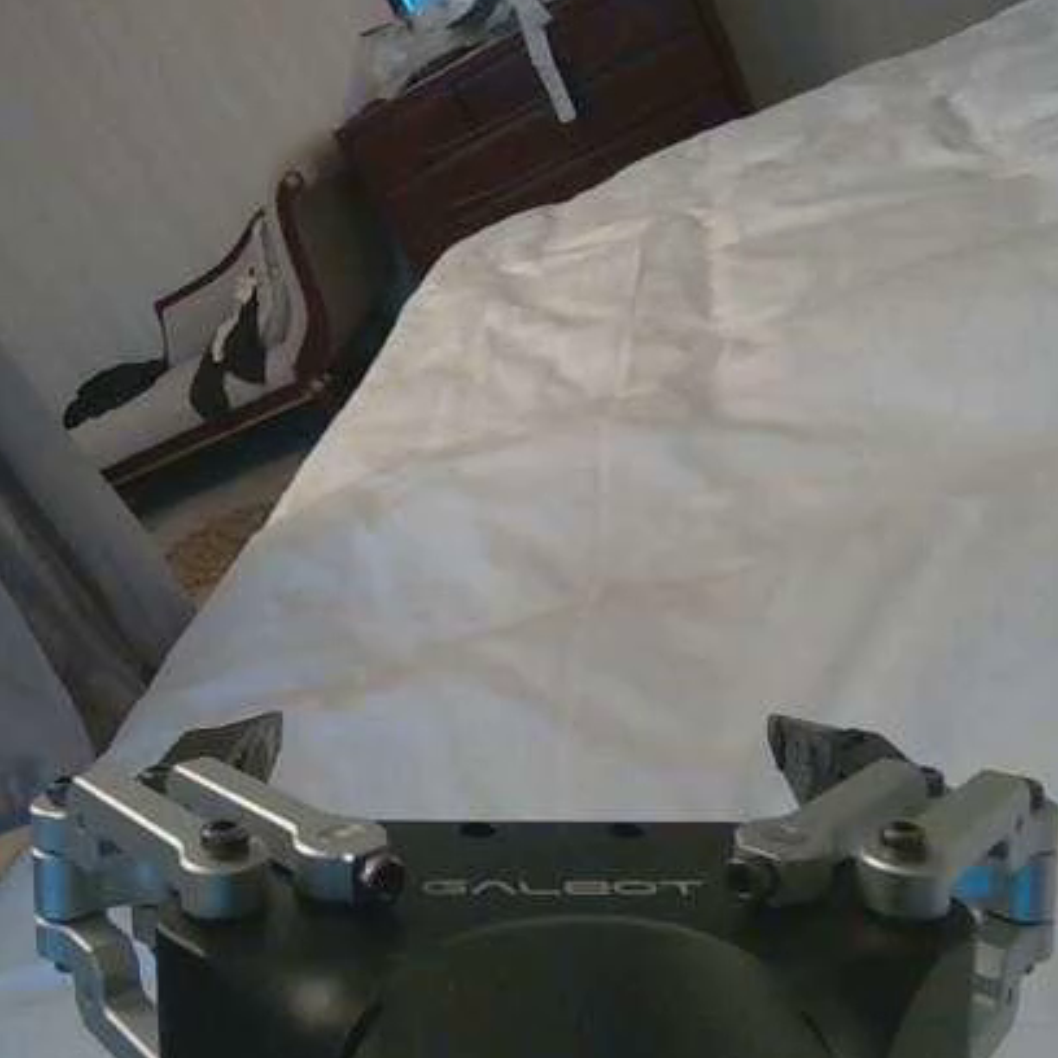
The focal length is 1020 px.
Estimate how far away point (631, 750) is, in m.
0.49
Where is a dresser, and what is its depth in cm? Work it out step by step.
Location: (470, 149)
Edges: (366, 196), (719, 21)
Span in pixels = √((719 - 366)² + (196 - 21)²) = 394 px
Real span ≈ 117.4 cm
Depth = focal length · real span / span in pixels = 1020 · 117.4 / 394 = 303.9 cm
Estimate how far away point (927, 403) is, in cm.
61.9
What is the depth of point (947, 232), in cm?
81.5
